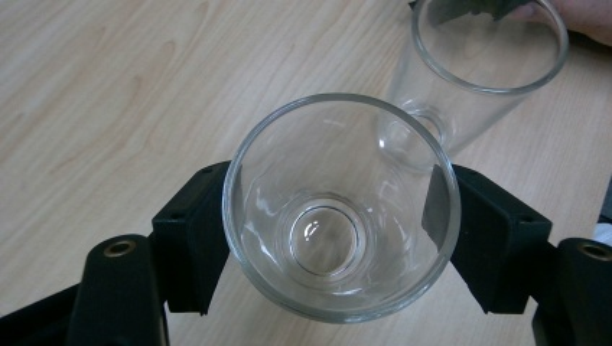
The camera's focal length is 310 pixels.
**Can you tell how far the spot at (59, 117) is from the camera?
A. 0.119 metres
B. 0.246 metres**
B

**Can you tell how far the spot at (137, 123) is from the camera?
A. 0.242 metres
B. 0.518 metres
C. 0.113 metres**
A

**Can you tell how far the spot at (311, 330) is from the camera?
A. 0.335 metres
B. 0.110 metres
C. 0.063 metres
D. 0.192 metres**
D

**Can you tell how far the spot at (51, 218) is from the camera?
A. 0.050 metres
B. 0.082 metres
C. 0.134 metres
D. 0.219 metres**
D

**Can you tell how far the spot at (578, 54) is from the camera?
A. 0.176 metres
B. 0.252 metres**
B

